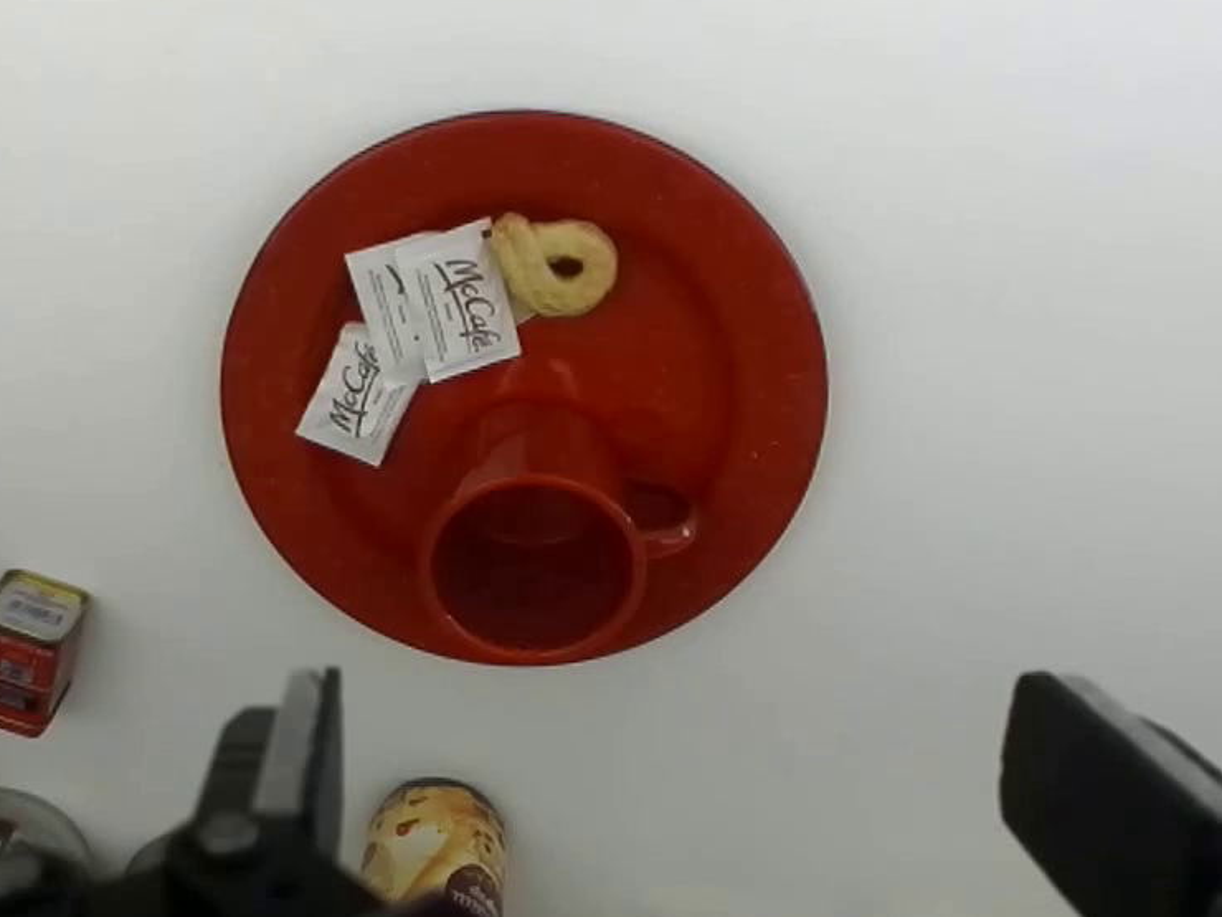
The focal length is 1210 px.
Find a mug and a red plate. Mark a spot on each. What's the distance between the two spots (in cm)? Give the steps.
Mug: at (537, 557), depth ≈ 51.7 cm
Red plate: at (735, 352), depth ≈ 48.2 cm
Gap across the image ≈ 11.1 cm
Depth gap = 51.7 - 48.2 = 3.5 cm
Distance = sqrt(gap across the image^2 + depth gap^2) = sqrt(11.1^2 + 3.5^2) = 11.6 cm
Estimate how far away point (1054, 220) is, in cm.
45.4
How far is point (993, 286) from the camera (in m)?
0.47
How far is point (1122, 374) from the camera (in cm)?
48.5
